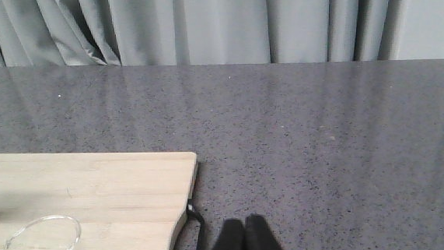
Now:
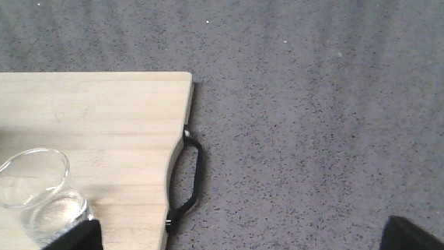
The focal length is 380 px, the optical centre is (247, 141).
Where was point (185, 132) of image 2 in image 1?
[189, 206]
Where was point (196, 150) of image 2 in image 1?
[198, 224]
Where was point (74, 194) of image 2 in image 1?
out of view
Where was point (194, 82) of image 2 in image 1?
[198, 162]
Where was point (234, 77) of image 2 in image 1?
[235, 157]
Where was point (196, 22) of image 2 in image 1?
[201, 111]
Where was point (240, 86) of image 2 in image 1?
[241, 165]
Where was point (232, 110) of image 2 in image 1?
[233, 187]
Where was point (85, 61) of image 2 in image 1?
[98, 144]
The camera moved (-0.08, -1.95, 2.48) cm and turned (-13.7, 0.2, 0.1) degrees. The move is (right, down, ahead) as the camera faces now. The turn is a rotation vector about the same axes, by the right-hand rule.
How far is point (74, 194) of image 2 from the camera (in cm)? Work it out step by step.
In image 1: out of view, so can't triangulate
Estimated depth ≈ 30.3 cm
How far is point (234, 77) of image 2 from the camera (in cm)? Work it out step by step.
In image 1: (235, 157)
Lens distortion: small
Corrected for the turn = (235, 157) rotated by (13.7, -0.2, -0.1) degrees = (233, 65)
Shift in y = 65 − 77 = -12 px
Pixels from centre = 65 − 141 = -76 px
Depth = (focal length × move down − pixels from centre × move ahead) / shift = (380 × (-1.95) − (-76) × 2.48) / (-12) = (-741 − (-188.48)) / (-12) = -552.52 / (-12) = 46.0 cm
